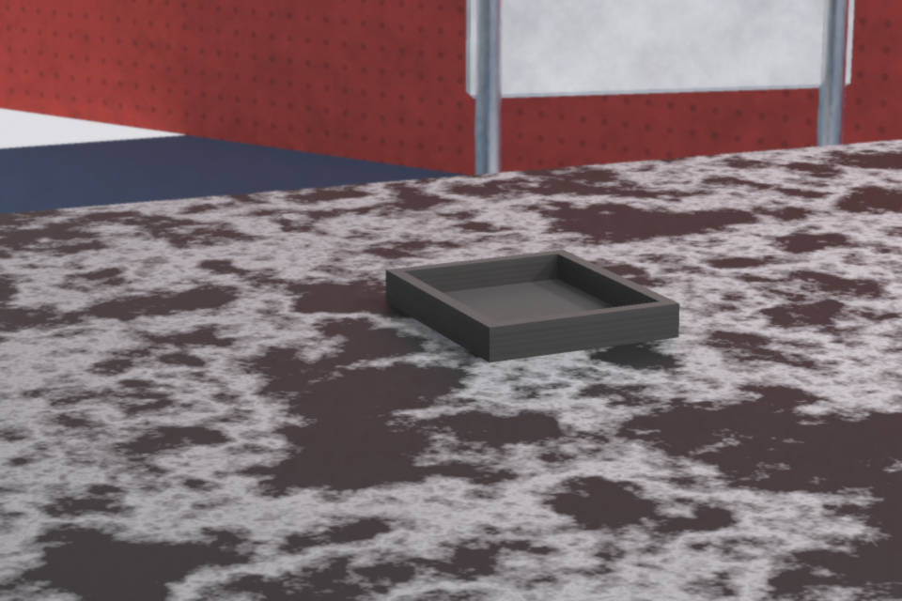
How far is the tray at x=531, y=305 from where the picture was taken?
Answer: Roughly 985 millimetres.
How far is point x=284, y=593 from where the picture was taken?
Answer: Roughly 682 millimetres.
How far is point x=311, y=77 from where the picture was taken?
Answer: Roughly 5243 millimetres.
How far is point x=569, y=205 from where the picture was taken?
Answer: Roughly 1186 millimetres.
How far is point x=696, y=230 from where the picture was taken?
Answer: Roughly 1133 millimetres.
How far is point x=164, y=405 from where the picture was taken?
Answer: Roughly 859 millimetres.
Measure how far point x=164, y=405 and the tray at x=531, y=305 are from each other.
Answer: Best guess: 192 millimetres.
